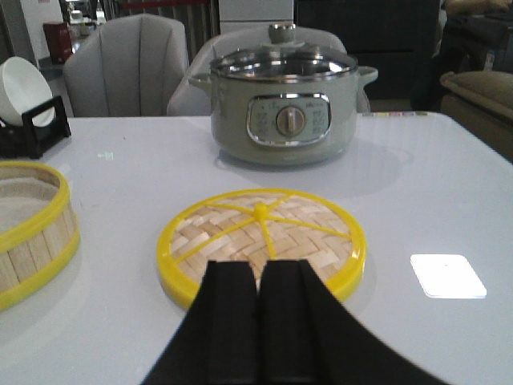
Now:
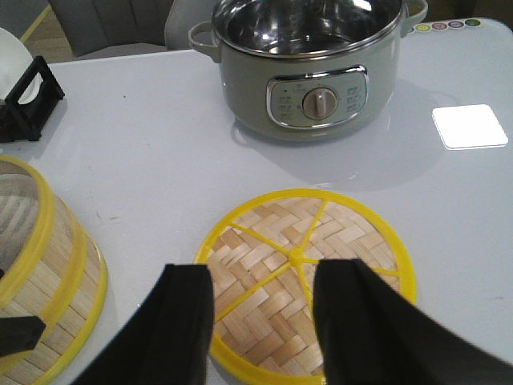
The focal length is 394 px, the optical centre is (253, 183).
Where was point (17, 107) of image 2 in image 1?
[30, 123]
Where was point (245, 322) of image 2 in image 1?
[207, 258]
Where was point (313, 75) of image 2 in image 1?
[286, 96]
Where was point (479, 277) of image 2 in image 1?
[426, 251]
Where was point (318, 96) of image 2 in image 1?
[289, 113]
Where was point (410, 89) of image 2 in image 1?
[370, 144]
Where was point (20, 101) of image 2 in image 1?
[34, 121]
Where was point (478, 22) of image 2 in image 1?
[426, 114]
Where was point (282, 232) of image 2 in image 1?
[250, 204]
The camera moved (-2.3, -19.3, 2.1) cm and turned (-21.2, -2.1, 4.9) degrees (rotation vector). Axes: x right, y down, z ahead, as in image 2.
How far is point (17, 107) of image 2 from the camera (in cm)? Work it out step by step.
In image 1: (30, 123)
Lens distortion: small
Corrected for the turn = (30, 123) rotated by (21.2, 2.1, -4.9) degrees = (11, -17)
Disparity in y = -17 - 107 = -124 px
Pixels from centre = -17 - 183 = -200 px
Depth = (focal length * move down - pixels from centre * move ahead) / disparity = (394 * (-19.3) - (-200) * 2.1) / (-124) = (-7604.2 - (-420)) / (-124) = -7184.2 / (-124) = 57.9 cm
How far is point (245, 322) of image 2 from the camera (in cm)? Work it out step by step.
In image 1: (207, 258)
Lens distortion: small
Corrected for the turn = (207, 258) rotated by (21.2, 2.1, -4.9) degrees = (222, 114)
Disparity in y = 114 - 322 = -208 px
Pixels from centre = 114 - 183 = -69 px
Depth = (focal length * move down - pixels from centre * move ahead) / disparity = (394 * (-19.3) - (-69) * 2.1) / (-208) = (-7604.2 - (-144.9)) / (-208) = -7459.3 / (-208) = 35.9 cm
